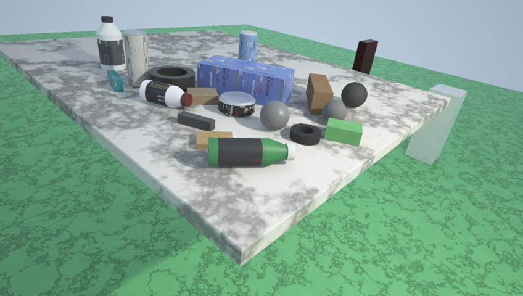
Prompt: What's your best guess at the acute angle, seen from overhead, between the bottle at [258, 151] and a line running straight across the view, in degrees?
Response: 10°

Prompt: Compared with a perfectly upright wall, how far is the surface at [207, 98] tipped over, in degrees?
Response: 0°

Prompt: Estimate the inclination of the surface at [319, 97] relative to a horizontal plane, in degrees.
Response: 90°

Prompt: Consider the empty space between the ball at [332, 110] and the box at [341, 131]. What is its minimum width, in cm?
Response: 1.9 cm

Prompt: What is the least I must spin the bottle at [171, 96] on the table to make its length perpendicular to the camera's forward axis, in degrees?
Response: 20°

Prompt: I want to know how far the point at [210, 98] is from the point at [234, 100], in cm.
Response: 7.9 cm

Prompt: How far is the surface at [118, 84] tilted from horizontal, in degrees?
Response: 90°

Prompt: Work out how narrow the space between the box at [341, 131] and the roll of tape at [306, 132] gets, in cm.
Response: 0.9 cm

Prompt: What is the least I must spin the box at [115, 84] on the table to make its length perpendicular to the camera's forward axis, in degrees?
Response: 56°

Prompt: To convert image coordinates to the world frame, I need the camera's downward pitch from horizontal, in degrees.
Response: 29°

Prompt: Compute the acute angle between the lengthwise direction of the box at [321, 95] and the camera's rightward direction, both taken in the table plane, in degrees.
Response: 86°

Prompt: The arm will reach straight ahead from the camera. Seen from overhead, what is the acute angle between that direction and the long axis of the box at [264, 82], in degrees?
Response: 75°

